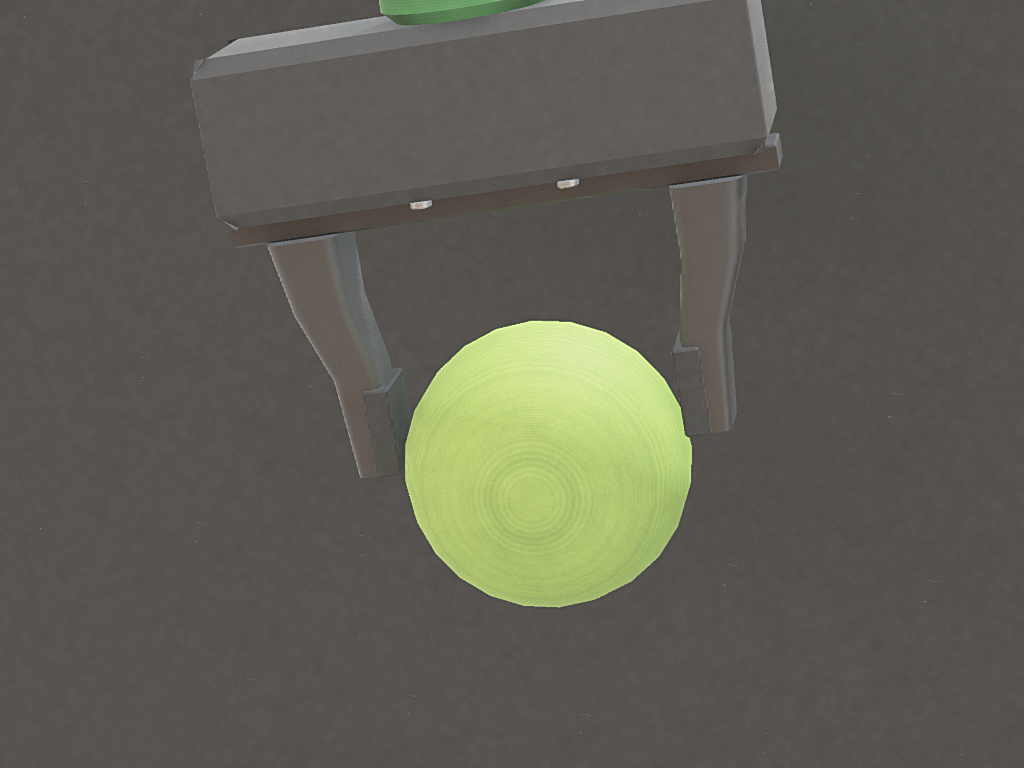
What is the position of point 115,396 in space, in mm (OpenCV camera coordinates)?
(-126, 4, 975)

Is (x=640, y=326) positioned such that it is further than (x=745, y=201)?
Yes

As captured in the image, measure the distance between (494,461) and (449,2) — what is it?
10.3 centimetres

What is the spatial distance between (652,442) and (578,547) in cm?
2.9

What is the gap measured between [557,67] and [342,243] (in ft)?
0.23

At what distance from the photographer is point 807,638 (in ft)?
2.96

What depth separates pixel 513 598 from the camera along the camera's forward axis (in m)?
0.71

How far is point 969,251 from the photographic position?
80.5 centimetres

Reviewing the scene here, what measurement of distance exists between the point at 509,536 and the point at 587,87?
102mm

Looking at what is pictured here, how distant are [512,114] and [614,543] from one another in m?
0.10

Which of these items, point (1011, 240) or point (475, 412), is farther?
point (1011, 240)

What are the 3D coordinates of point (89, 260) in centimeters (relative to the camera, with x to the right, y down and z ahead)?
(-13.0, -3.8, 94.7)

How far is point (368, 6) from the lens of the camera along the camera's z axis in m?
0.85

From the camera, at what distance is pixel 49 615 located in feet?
3.44

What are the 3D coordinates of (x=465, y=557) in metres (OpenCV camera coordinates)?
(-0.011, 0.040, 0.701)

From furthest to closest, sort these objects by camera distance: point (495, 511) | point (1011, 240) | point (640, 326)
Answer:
1. point (640, 326)
2. point (1011, 240)
3. point (495, 511)

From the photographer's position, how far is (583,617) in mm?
938

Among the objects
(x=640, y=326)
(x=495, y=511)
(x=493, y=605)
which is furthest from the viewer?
(x=493, y=605)

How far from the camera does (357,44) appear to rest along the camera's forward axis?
2.251ft

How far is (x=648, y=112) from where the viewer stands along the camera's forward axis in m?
0.68

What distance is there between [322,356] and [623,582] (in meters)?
0.09

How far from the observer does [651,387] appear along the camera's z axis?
27.65 inches
